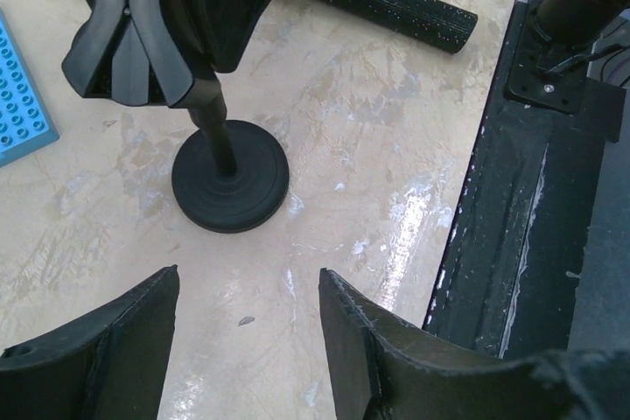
the black stand @ [230, 168] offset from gripper (L/R) ... Left: 25 mm
fingertips to the black stand @ [230, 168] along approach axis ... 173 mm
